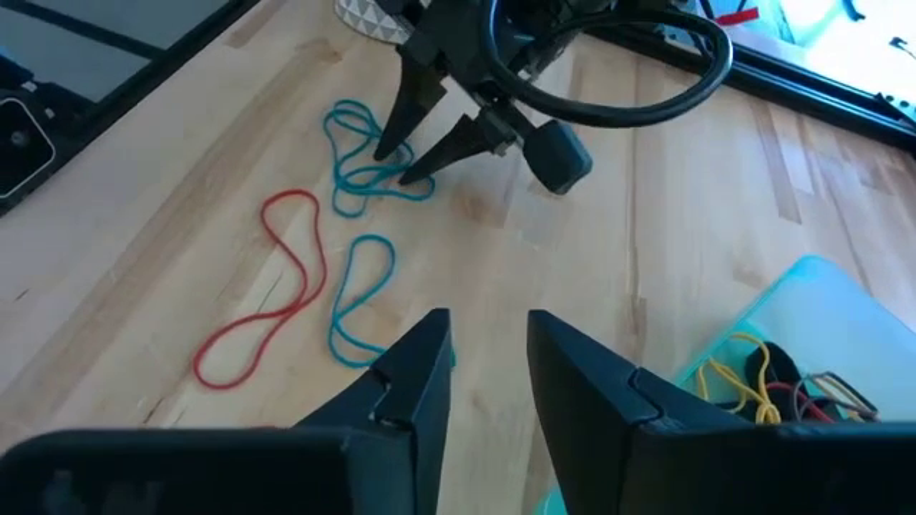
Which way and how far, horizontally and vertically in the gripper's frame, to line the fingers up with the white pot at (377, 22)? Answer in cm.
Go 8.1 cm to the left and 10.4 cm up.

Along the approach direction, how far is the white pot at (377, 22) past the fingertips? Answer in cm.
The white pot at (377, 22) is 36.7 cm ahead.

